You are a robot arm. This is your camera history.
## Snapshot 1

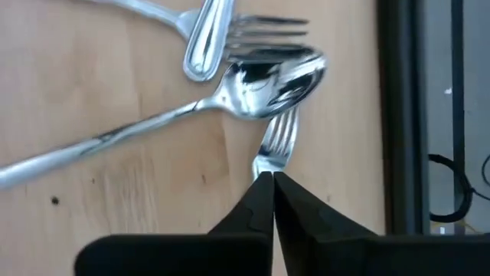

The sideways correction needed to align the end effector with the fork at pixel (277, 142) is 0.9 cm to the right.
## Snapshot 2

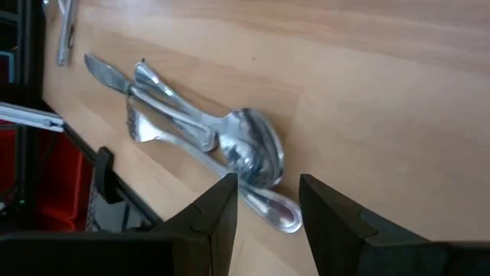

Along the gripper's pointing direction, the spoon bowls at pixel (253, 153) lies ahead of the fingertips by 2.9 cm.
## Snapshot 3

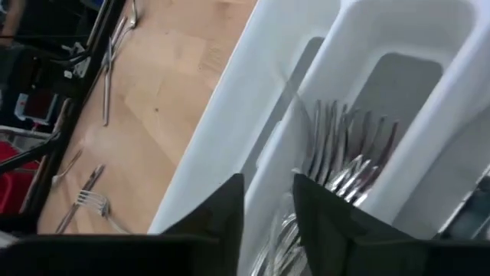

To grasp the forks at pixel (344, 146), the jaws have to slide right.
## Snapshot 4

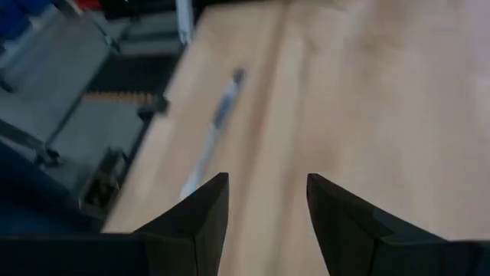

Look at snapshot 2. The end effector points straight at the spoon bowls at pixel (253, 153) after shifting 0.7 cm to the left and 0.1 cm up.
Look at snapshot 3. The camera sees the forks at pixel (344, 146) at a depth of 14.8 cm.
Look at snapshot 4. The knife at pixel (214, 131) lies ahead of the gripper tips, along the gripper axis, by 23.4 cm.
